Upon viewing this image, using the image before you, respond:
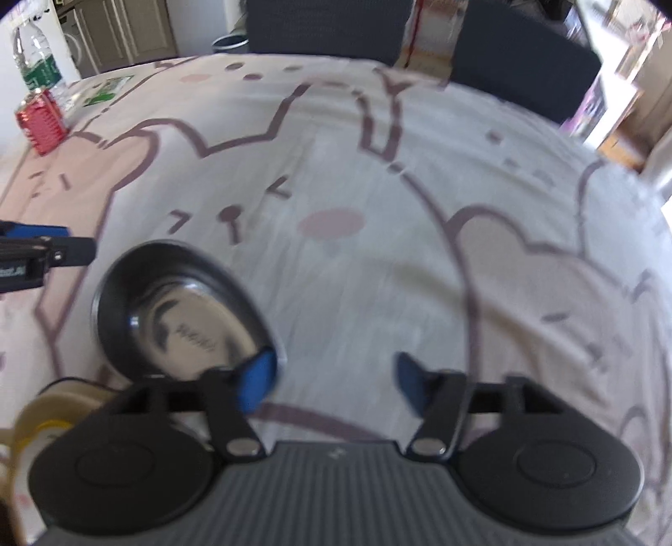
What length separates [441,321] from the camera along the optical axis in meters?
0.208

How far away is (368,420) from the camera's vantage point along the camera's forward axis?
180 mm

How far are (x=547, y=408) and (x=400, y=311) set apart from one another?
14.3cm

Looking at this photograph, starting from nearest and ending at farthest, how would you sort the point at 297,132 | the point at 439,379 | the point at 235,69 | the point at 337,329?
1. the point at 439,379
2. the point at 337,329
3. the point at 297,132
4. the point at 235,69

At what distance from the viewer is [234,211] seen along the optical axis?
0.236 meters

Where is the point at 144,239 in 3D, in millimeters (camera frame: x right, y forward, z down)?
(-158, 221, -38)

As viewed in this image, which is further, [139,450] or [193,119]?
[193,119]

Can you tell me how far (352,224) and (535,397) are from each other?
18.6 cm

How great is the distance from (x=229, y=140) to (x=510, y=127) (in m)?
0.330

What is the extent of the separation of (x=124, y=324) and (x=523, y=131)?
45.1cm

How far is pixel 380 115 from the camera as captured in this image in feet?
0.962

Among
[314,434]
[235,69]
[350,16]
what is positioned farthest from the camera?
[350,16]

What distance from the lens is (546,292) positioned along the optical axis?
22.2 cm

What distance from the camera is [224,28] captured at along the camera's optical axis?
1365mm

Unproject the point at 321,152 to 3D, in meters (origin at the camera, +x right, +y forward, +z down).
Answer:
(-0.013, 0.266, -0.121)

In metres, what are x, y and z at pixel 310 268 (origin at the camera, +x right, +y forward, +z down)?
(-0.018, 0.219, -0.012)

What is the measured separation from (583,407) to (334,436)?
0.205 metres

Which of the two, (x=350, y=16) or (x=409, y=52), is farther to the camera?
(x=409, y=52)

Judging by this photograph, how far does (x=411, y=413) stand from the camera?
0.599 feet

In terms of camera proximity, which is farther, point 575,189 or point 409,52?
point 409,52

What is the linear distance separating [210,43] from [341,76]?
193.3 cm

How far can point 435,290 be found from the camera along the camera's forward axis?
0.217m

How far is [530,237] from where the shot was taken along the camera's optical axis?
0.799ft
